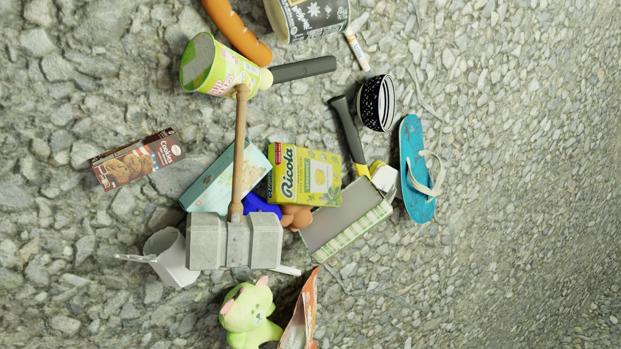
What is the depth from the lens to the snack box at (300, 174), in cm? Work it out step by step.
Opposite edges: (268, 174), (341, 174)
Real size across the line of sight ≈ 15.1 cm
Size in pixels = 341 − 268 = 73 px
Focal length ≈ 450 px
Depth = focal length × real size ÷ size in pixels = 450 × 15.1 ÷ 73 = 93.1 cm
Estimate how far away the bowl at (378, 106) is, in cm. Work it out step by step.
Opposite edges: (377, 75), (377, 131)
Real size across the line of sight ≈ 12.0 cm
Size in pixels = 131 − 75 = 56 px
Depth = focal length × real size ÷ size in pixels = 450 × 12.0 ÷ 56 = 96.4 cm
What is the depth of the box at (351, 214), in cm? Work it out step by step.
Opposite edges: (305, 246), (380, 191)
Real size across the line of sight ≈ 20.5 cm
Size in pixels = √((380 − 305)² + (246 − 191)²) = 93 px
Depth = focal length × real size ÷ size in pixels = 450 × 20.5 ÷ 93 = 99.2 cm
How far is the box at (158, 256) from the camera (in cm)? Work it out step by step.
Opposite edges: (117, 259), (176, 228)
Real size across the line of sight ≈ 11.9 cm
Size in pixels = √((176 − 117)² + (259 − 228)²) = 67 px
Depth = focal length × real size ÷ size in pixels = 450 × 11.9 ÷ 67 = 79.9 cm
